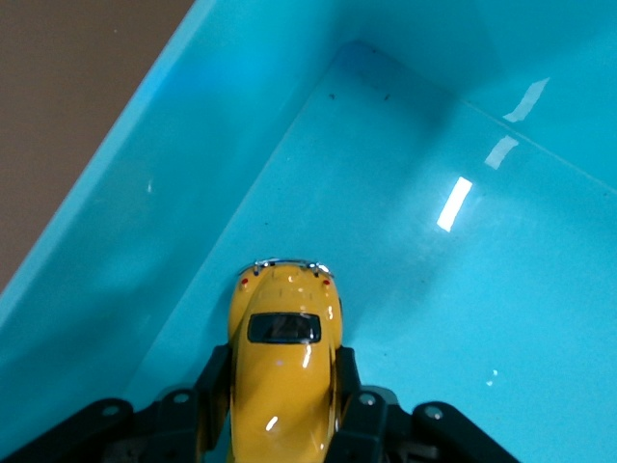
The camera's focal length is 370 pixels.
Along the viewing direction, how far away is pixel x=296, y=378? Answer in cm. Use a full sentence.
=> From the lens, pixel x=296, y=378 is about 13.0 cm away.
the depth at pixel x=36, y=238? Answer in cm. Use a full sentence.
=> The distance between the lens and pixel x=36, y=238 is 18.7 cm.
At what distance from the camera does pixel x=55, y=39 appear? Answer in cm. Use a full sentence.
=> The camera is separated from pixel x=55, y=39 by 19.3 cm.
